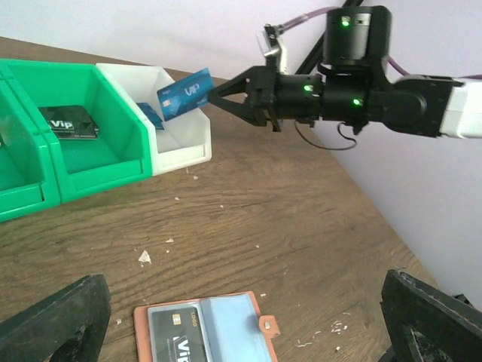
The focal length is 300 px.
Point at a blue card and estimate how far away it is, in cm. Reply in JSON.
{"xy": [186, 94], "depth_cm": 40.2}
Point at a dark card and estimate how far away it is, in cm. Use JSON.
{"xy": [178, 341], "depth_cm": 30.4}
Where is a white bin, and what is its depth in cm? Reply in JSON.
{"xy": [193, 139], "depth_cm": 50.0}
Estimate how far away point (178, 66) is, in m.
0.71
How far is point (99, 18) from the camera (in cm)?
54.1
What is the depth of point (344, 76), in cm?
34.1
